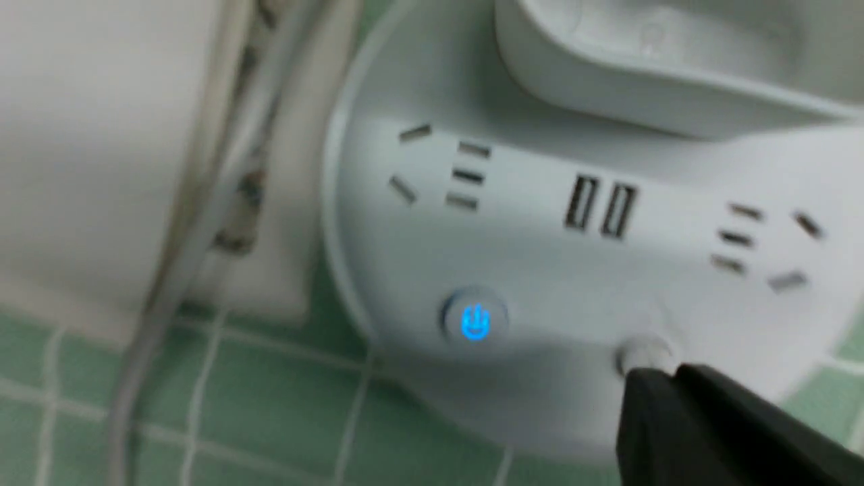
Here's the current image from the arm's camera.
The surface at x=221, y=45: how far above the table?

1.0 inches

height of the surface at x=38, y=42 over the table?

1.2 inches

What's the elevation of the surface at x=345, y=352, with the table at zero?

0.0 inches

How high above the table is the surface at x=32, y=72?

1.2 inches

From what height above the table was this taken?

6.6 inches

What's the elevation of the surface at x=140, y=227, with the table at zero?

1.3 inches

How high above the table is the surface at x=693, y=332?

1.0 inches

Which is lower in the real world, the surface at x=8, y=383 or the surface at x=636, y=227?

the surface at x=8, y=383

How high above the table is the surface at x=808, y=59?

0.8 inches

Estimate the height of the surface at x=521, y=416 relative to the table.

1.0 inches

